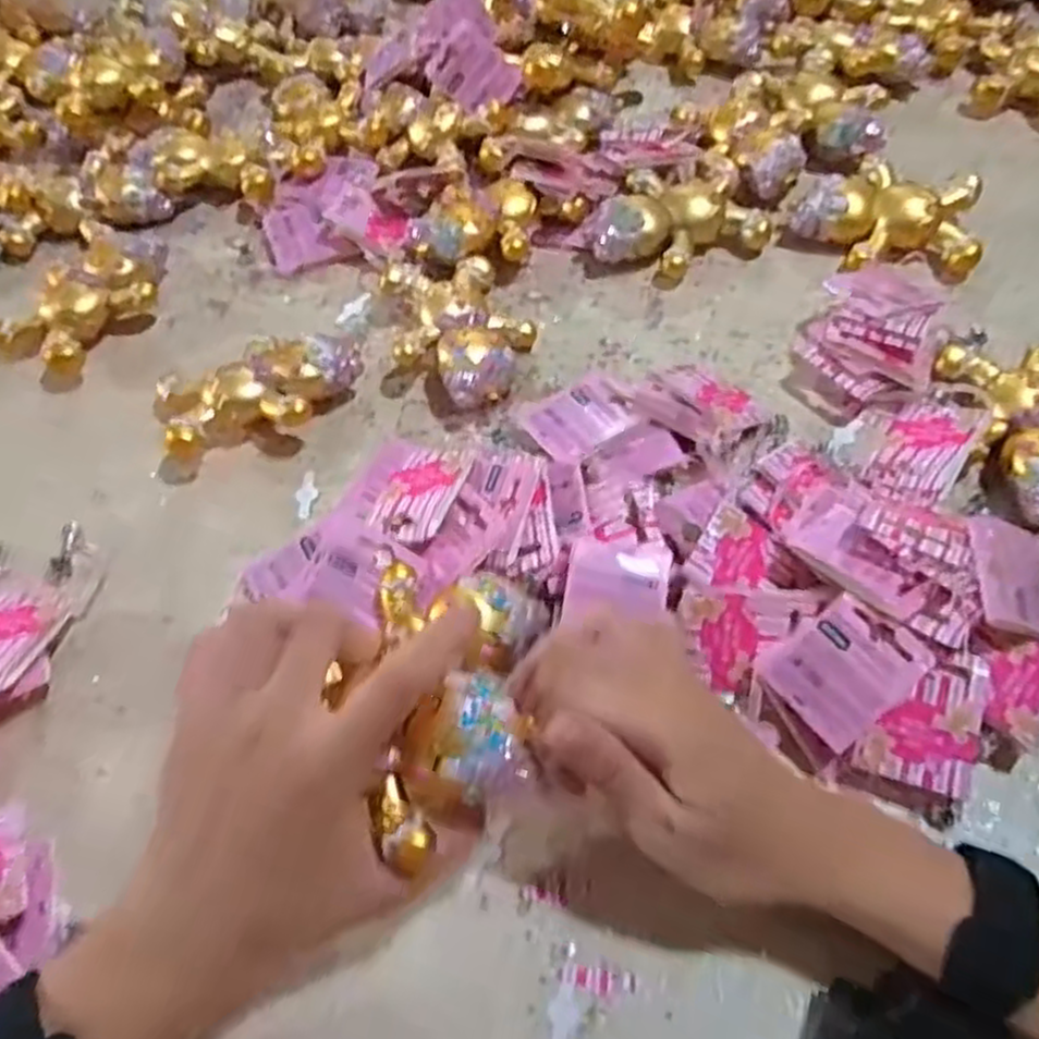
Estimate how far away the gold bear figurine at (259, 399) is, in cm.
46.6
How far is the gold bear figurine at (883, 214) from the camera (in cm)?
52.9
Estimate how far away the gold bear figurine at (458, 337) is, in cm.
48.9
